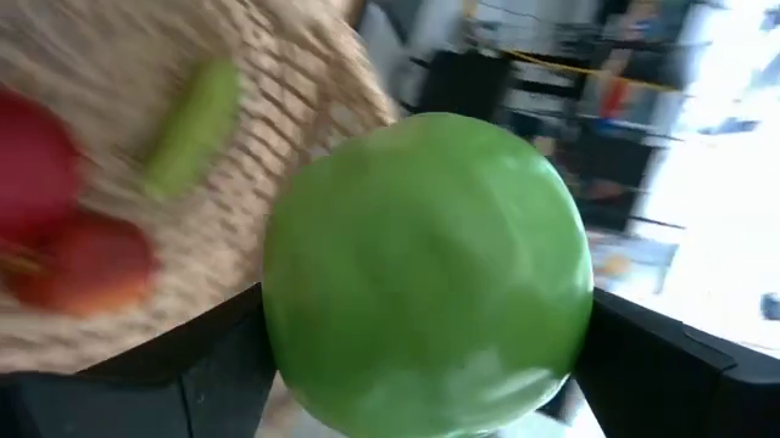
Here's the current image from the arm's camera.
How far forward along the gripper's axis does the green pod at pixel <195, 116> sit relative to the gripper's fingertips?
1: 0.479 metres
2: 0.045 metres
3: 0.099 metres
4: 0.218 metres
4
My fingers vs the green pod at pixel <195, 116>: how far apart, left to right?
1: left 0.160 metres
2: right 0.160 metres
1
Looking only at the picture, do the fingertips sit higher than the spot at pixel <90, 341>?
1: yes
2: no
1
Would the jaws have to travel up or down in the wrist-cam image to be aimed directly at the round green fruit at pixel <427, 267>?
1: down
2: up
2
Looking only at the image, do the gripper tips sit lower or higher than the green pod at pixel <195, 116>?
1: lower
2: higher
1
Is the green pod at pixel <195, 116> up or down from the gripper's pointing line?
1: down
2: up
2
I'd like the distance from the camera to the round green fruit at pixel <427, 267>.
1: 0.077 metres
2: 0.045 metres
1
